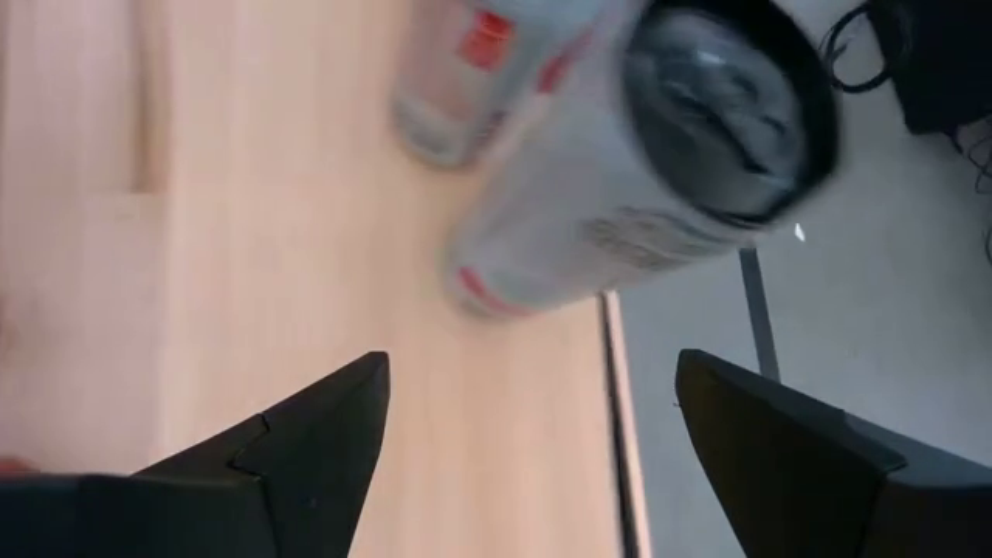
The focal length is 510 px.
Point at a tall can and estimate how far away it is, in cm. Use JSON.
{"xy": [679, 149], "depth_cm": 9.4}
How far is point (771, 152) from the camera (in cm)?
9.9
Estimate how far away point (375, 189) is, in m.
0.233
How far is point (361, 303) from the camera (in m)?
0.221
